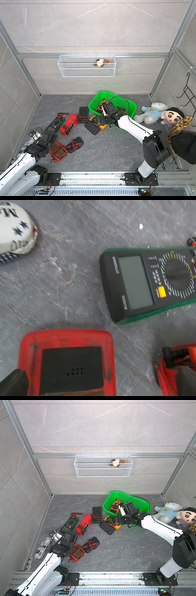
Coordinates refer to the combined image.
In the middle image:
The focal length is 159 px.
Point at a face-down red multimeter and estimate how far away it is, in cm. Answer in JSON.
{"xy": [68, 339], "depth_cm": 14.4}
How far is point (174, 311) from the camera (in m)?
0.238
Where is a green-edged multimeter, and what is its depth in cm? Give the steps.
Position in the image: (157, 283)
Edges: (151, 248), (166, 311)
Apparent size = sqrt((166 - 151)^2 + (311 - 248)^2) = 65 px
Physical size: about 8.0 cm
Depth = focal length * physical size / apparent size = 159 * 8.0 / 65 = 19.6 cm
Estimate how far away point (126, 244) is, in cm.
23.9
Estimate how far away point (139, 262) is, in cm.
20.8
